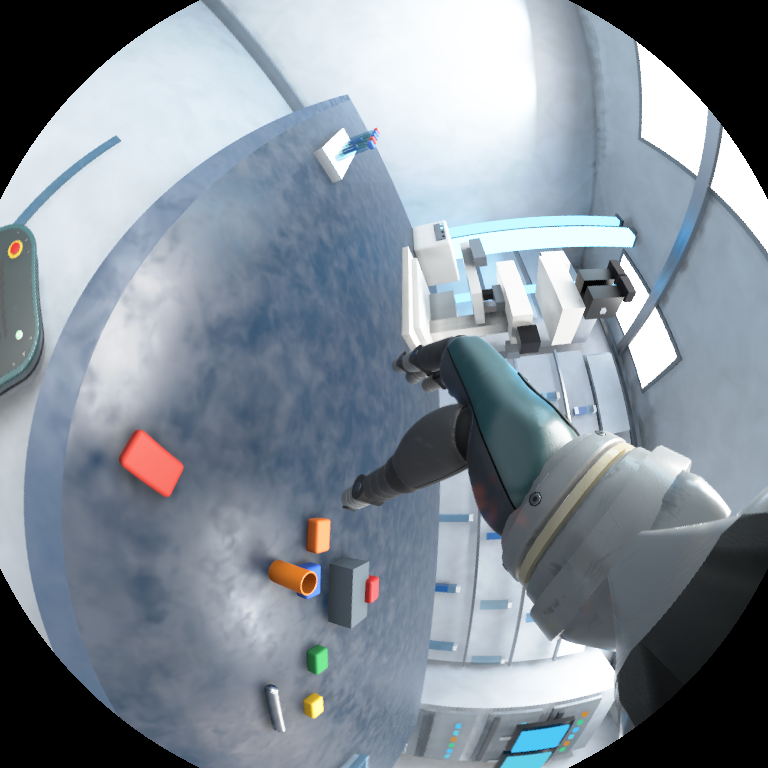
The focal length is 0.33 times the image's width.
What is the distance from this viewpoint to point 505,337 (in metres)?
2.516

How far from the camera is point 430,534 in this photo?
1004mm

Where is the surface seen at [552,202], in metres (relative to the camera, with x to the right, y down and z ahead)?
(2.092, -2.254, 2.131)

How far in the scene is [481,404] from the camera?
0.090m

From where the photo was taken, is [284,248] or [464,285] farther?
[464,285]

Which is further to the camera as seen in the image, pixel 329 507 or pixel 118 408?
pixel 329 507

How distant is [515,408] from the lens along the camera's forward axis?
0.078 meters

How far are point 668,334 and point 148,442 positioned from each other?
3.047m

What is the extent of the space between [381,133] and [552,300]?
2.469m

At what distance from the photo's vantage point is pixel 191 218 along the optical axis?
7.11 inches

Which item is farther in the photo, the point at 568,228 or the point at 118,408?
the point at 568,228

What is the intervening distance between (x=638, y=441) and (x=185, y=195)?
369.5 cm

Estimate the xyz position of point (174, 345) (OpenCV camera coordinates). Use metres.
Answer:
(-0.192, -0.035, 0.179)

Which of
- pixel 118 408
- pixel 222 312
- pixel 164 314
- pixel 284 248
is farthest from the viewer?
pixel 284 248

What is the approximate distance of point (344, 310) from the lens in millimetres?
502

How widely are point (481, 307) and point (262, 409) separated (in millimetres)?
886

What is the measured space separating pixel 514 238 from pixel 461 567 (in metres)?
3.017

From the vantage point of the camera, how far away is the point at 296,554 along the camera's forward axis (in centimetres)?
28.5

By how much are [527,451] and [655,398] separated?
317.1 centimetres

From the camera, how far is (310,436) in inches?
14.27

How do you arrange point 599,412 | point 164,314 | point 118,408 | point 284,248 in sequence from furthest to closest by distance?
point 599,412 → point 284,248 → point 164,314 → point 118,408

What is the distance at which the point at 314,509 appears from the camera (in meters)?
0.342

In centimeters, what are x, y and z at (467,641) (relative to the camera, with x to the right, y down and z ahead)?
(78.2, 241.2, 143.9)
